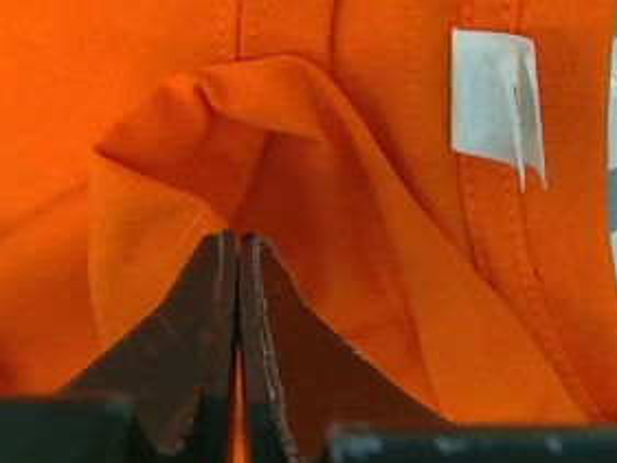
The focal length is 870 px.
> Could you work out the distance between pixel (82,257) and pixel (36,380)?
[1] 0.04 metres
[2] 0.02 metres
1
> Tell me which of pixel (60,321) and pixel (271,424) sits nearer to the lens.
[1] pixel (60,321)
[2] pixel (271,424)
2
> What's the depth to pixel (36,380)?
[1] 0.14 metres
[2] 0.06 metres
[3] 0.22 metres
[4] 0.09 metres
3
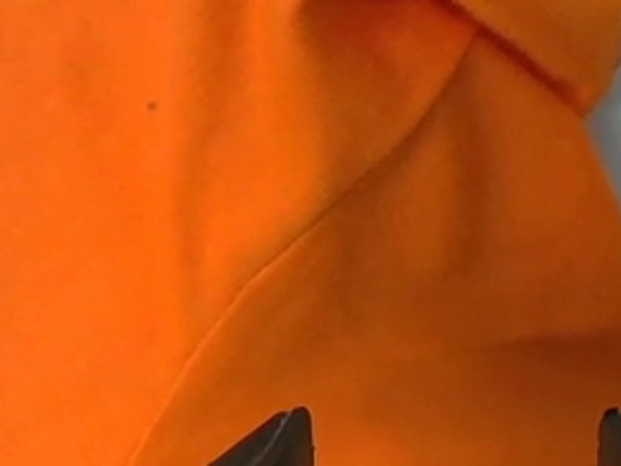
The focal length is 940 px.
> Could you work out the distance between pixel (296,433) and pixel (141,326)?
[1] 0.07 metres
[2] 0.04 metres
1
> Tell me which of pixel (167,115) and pixel (296,433) sits nearer to the lens.
[1] pixel (296,433)
[2] pixel (167,115)
1
> What's the depth to pixel (427,393)?
[1] 0.17 metres
[2] 0.31 metres
1
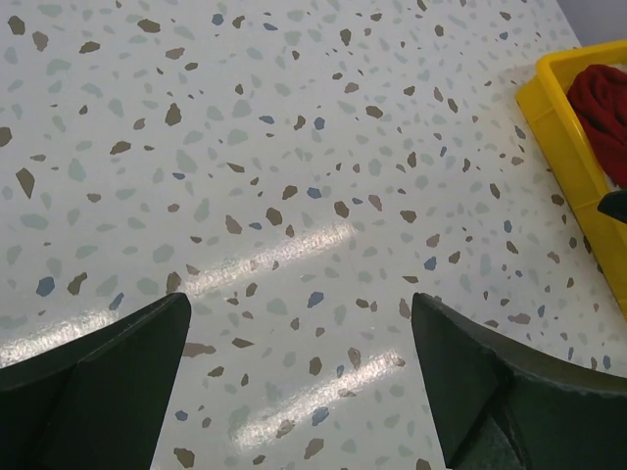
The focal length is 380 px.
> Could you work out the distance between pixel (438,216) and pixel (605,305)?
[1] 0.25 metres
[2] 0.47 metres
1
> Tell me which of pixel (25,209) and pixel (396,40) sits nearer to the lens.
[1] pixel (396,40)
[2] pixel (25,209)
2
> What's the depth to pixel (438,216)?
[1] 2.78 metres
[2] 1.49 metres
[3] 0.43 metres
[4] 0.80 metres
3
